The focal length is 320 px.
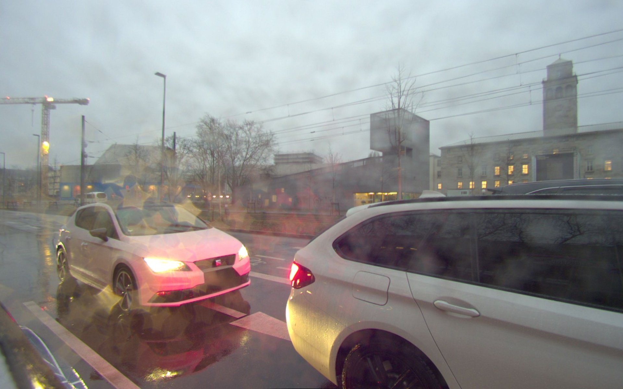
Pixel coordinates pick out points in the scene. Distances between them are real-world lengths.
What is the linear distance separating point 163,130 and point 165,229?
15.3 metres

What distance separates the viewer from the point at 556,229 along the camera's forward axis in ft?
5.50

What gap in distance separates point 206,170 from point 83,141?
3290 centimetres

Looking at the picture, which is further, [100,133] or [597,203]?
[100,133]

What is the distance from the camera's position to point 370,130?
149ft

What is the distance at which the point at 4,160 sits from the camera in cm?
5142

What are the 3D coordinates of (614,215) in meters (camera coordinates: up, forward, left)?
(-0.10, 1.47, -1.40)

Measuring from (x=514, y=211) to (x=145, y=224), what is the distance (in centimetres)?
673

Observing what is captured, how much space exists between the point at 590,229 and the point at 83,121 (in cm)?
4118

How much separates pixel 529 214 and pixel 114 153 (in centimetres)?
4148

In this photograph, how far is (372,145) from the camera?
149 ft

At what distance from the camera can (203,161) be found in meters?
66.2

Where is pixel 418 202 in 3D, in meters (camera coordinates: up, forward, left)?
(-0.06, 2.10, -0.72)

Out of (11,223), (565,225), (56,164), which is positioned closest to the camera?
(565,225)

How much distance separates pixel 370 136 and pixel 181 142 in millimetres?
48734

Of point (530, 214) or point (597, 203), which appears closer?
point (597, 203)

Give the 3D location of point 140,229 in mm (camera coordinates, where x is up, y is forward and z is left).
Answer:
(-733, 6681, 3429)

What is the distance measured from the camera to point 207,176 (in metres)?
60.3

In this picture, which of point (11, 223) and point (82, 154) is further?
point (82, 154)

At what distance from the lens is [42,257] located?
822 centimetres

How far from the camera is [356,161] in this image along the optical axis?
1843 inches

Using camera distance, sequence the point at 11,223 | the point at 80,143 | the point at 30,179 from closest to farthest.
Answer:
1. the point at 11,223
2. the point at 80,143
3. the point at 30,179

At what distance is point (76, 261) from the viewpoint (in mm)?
5336
